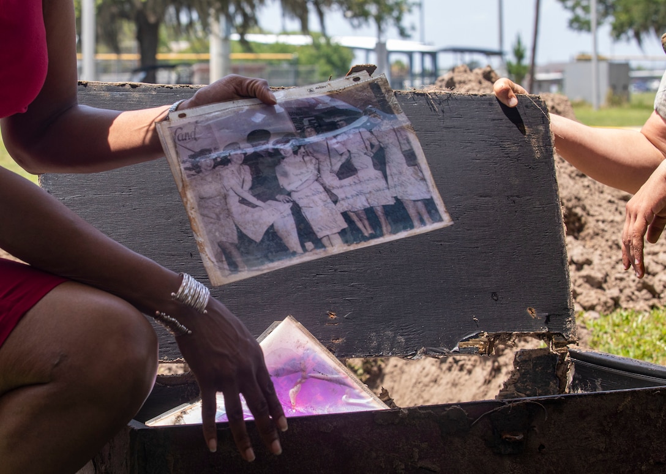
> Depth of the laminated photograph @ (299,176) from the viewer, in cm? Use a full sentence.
Relative to the camera, the laminated photograph @ (299,176) sits at a depth of 98.2 cm.
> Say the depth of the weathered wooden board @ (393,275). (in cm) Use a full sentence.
Looking through the camera, the weathered wooden board @ (393,275) is about 131.6 cm away.
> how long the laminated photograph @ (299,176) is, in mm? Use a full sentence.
The span of the laminated photograph @ (299,176) along its longest direction is 251 mm.
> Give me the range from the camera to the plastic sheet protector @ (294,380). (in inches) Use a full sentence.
The depth of the plastic sheet protector @ (294,380) is 48.6 in.
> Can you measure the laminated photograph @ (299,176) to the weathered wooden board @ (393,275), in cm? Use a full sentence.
From the laminated photograph @ (299,176) to the weathered wooden board @ (393,275) it is 37.1 cm.
